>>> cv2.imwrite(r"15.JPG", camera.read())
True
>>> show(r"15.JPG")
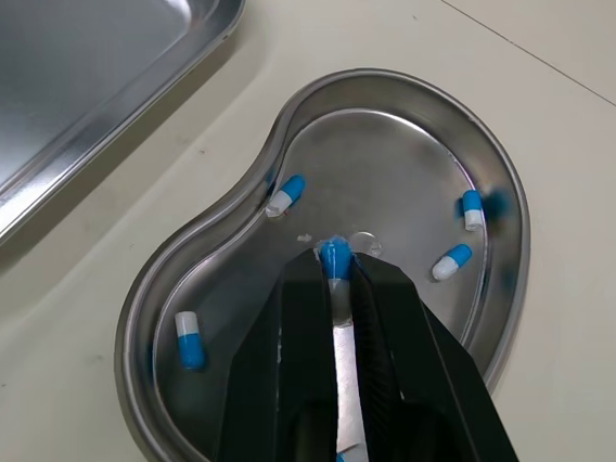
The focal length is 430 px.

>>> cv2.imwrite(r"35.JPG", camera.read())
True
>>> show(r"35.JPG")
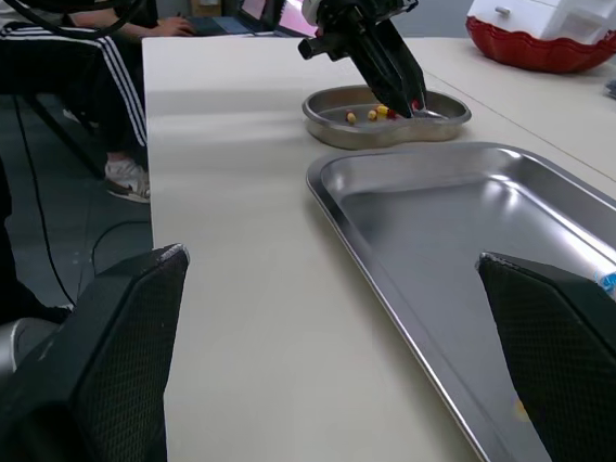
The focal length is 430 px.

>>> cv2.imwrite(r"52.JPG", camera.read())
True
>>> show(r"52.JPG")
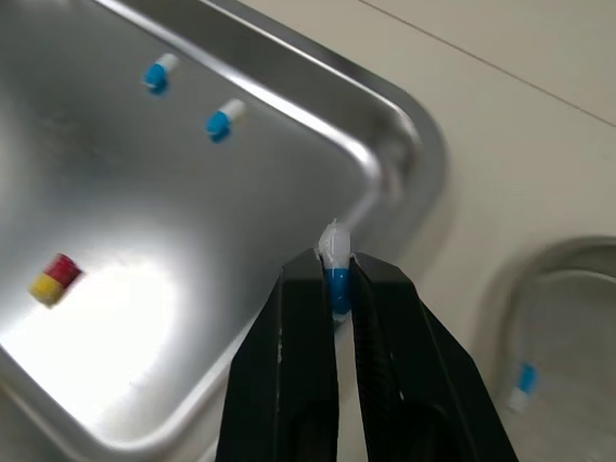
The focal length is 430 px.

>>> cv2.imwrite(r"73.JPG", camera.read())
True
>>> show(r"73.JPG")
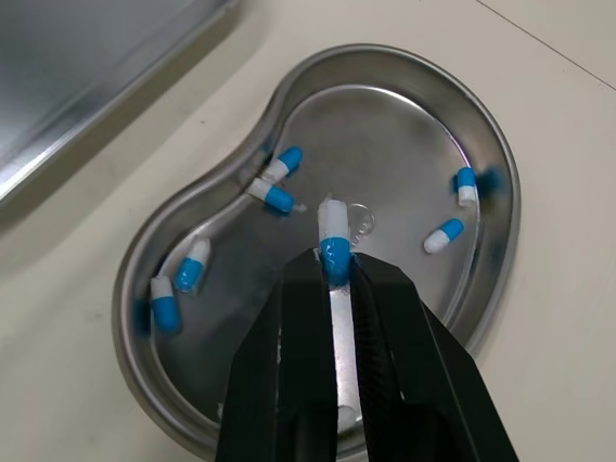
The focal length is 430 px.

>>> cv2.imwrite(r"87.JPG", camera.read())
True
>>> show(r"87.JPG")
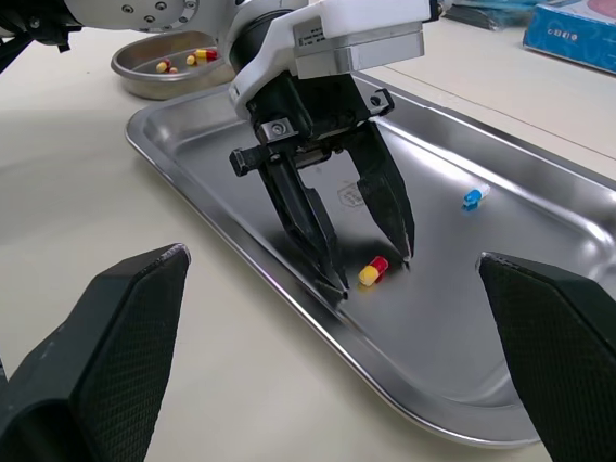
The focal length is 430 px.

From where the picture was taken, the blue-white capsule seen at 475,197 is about 10.8 inches away.
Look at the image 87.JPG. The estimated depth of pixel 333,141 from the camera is 8.7 inches.
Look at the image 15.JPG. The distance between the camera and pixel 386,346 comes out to 2.6 inches.
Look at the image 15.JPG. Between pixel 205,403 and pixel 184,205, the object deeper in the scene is pixel 184,205.
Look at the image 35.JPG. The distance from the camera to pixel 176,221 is 11.6 inches.
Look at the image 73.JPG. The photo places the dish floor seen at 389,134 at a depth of 7.7 inches.
